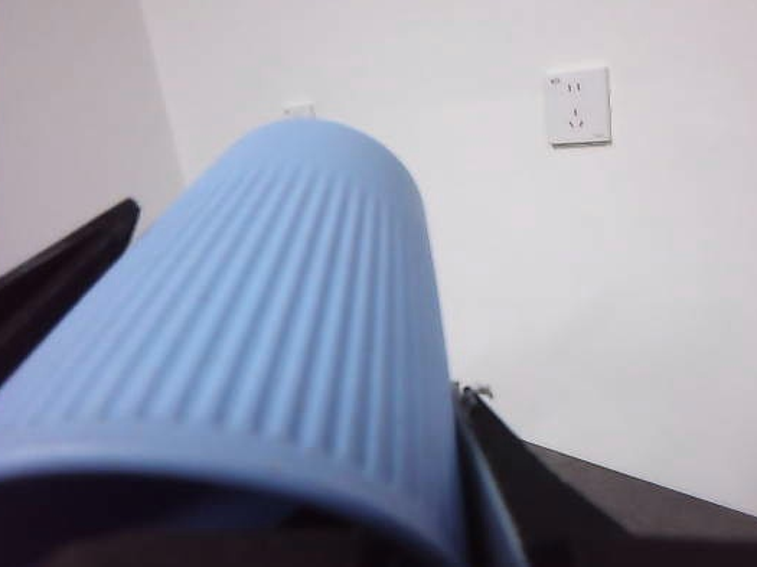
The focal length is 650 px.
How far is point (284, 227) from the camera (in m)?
0.114
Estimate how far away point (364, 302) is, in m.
0.108
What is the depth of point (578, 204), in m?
0.816
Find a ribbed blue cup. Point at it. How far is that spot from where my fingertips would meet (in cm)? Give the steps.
Where the fingertips would meet: at (459, 439), depth ≈ 12.3 cm
Ribbed blue cup: at (258, 354), depth ≈ 8.9 cm
Ahead = object depth - fingertip depth = 8.9 - 12.3 = -3.4 cm
Right of the fingertips ≈ -2.8 cm
Down from the fingertips ≈ -2.0 cm
Straight-line distance = √(ahead² + right² + down²) = √((-3.4)² + (-2.8)² + (-2.0)²) = 4.8 cm
